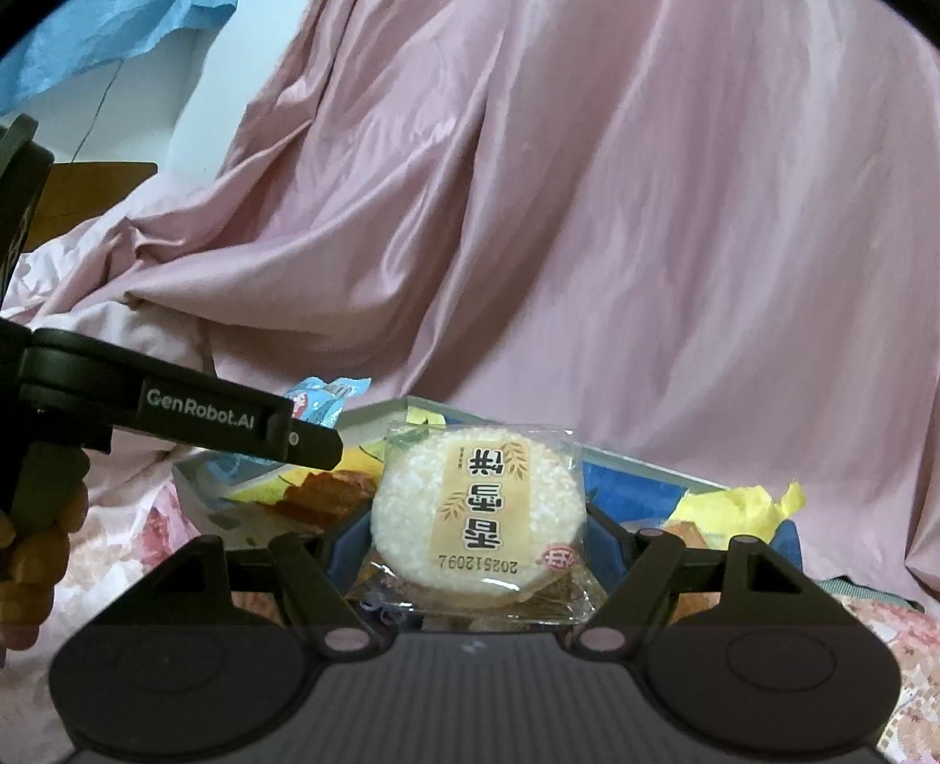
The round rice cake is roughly 2.5 inches across.
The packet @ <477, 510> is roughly 2.5 inches across.
